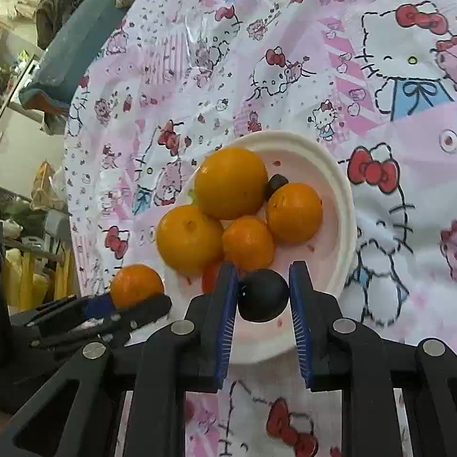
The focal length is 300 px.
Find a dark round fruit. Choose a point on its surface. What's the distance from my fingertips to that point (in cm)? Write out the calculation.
Where the fingertips would meet: pixel (265, 278), depth ≈ 12.9 cm
Dark round fruit: pixel (263, 293), depth ≈ 11.3 cm
Forward = object depth - fingertip depth = 11.3 - 12.9 = -1.6 cm
Right of the fingertips ≈ -0.1 cm
Down from the fingertips ≈ 0.2 cm
Total distance = sqrt(forward^2 + right^2 + down^2) = sqrt((-1.6)^2 + (-0.1)^2 + 0.2^2) = 1.6 cm
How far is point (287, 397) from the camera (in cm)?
18.4
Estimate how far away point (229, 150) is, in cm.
24.3
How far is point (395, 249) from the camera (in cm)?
18.5
